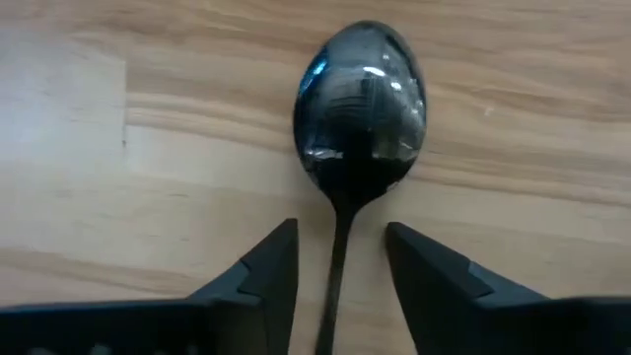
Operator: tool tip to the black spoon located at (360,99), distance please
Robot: ~0.047m
